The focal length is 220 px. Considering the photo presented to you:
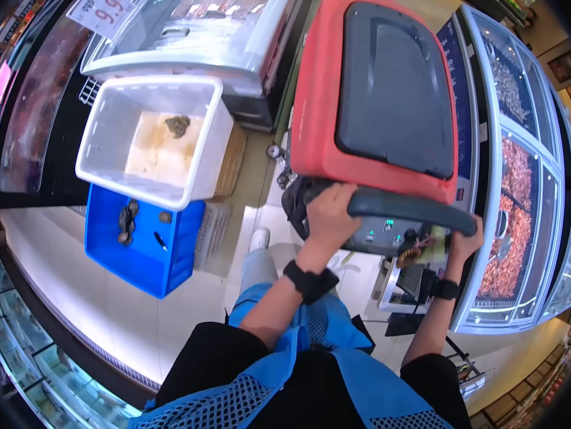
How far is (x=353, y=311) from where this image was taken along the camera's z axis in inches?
51.58

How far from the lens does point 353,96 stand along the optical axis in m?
0.39

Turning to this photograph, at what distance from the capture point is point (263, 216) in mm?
1243

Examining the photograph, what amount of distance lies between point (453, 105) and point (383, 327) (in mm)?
1474

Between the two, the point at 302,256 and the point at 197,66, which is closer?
the point at 302,256

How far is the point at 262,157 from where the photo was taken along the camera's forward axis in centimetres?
119.2

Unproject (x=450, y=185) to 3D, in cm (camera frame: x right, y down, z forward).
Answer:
(40.2, -6.5, 42.2)

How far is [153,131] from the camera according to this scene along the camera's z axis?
36.85 inches

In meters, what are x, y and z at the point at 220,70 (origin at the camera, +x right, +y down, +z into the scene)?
(-0.208, -0.461, 0.572)

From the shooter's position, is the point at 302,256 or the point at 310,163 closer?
the point at 302,256

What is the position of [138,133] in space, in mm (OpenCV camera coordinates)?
(-775, -416, 905)

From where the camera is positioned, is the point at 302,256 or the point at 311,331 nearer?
the point at 302,256

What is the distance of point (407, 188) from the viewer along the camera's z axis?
1.357 ft

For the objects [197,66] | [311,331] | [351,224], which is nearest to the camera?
[351,224]

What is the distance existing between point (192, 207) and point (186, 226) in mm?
89

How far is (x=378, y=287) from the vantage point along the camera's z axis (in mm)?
1294

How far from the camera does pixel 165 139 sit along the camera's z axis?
3.113 ft

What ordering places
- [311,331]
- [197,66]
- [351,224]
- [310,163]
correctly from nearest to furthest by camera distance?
1. [351,224]
2. [311,331]
3. [310,163]
4. [197,66]

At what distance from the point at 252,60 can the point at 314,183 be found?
504mm

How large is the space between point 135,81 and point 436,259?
1.19 m

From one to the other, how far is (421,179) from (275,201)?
88.5 cm

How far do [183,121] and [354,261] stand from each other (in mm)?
1222

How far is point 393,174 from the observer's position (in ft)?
1.33
